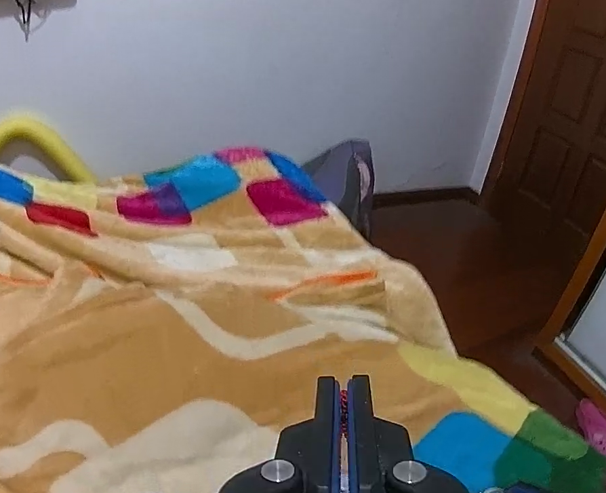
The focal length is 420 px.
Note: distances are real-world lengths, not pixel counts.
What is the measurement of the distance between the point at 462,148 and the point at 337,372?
6.302 feet

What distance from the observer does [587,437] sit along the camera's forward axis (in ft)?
2.81

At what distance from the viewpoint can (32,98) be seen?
1016 mm

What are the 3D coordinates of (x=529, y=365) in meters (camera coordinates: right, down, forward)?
(0.706, 0.364, 1.133)

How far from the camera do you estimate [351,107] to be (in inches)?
61.47

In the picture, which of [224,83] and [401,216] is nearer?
[224,83]

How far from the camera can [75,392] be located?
0.818 feet

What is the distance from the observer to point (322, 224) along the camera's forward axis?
0.66 meters

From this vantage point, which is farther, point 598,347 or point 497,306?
point 497,306

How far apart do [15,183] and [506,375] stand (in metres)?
1.29

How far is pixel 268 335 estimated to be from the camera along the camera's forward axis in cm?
34.1

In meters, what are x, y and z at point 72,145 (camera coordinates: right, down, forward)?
(-0.737, -0.332, 1.157)

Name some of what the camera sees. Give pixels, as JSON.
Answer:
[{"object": "cord", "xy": [342, 409]}]

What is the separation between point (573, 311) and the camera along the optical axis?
1037 mm

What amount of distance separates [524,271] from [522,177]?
50.7 centimetres

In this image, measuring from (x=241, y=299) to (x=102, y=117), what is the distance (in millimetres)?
1073

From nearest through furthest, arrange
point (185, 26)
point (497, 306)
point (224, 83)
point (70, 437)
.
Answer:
point (70, 437) < point (185, 26) < point (224, 83) < point (497, 306)

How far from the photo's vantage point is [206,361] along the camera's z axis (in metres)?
0.30
